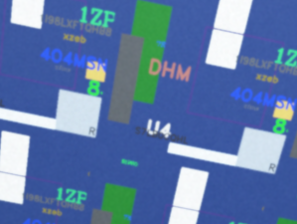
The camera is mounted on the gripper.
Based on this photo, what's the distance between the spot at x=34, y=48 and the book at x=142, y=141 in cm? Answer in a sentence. The direct distance between the spot at x=34, y=48 and the book at x=142, y=141 works out to 3.9 centimeters.
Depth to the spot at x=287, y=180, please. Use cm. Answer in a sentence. The spot at x=287, y=180 appears at a camera distance of 13.0 centimeters.
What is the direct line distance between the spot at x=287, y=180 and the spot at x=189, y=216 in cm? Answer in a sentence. A straight line from the spot at x=287, y=180 to the spot at x=189, y=216 would be 3.1 centimeters long.
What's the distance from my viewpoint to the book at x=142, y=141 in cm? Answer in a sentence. Looking through the camera, the book at x=142, y=141 is about 13.0 centimeters away.
